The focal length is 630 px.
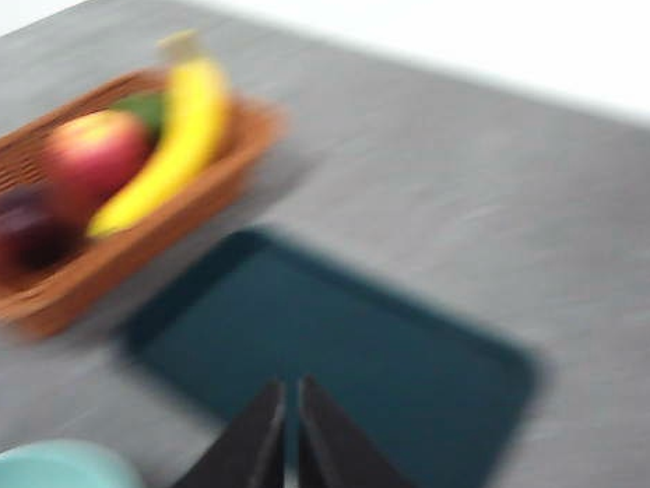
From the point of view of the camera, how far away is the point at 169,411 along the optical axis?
1.318ft

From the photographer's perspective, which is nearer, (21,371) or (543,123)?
(21,371)

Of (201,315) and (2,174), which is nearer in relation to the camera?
(201,315)

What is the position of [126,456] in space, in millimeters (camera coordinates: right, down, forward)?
(-121, 130, 378)

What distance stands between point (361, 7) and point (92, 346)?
0.534 m

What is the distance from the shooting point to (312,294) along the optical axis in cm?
47.9

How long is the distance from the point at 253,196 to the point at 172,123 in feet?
0.316

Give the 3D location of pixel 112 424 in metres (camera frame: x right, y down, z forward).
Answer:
(-0.135, 0.115, 0.394)

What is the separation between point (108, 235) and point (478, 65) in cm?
47.3

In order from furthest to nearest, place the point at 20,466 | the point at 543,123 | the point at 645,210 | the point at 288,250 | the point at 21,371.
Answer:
the point at 543,123, the point at 645,210, the point at 288,250, the point at 21,371, the point at 20,466

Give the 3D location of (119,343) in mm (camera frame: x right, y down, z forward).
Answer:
(-145, 70, 438)

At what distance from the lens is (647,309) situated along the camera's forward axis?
1.569 feet

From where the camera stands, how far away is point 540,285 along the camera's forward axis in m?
0.495

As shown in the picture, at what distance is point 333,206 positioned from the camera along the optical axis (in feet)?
1.854

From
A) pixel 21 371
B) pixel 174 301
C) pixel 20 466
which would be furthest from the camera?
pixel 174 301

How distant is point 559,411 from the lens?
410 mm

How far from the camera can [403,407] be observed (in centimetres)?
40.5

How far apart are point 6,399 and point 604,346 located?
407mm

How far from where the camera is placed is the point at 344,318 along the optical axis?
46.2 cm

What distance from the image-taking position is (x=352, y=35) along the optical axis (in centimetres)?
80.2

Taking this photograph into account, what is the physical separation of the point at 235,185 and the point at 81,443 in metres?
0.250

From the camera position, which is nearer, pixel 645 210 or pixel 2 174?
pixel 2 174

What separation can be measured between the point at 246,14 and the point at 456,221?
49.5 centimetres
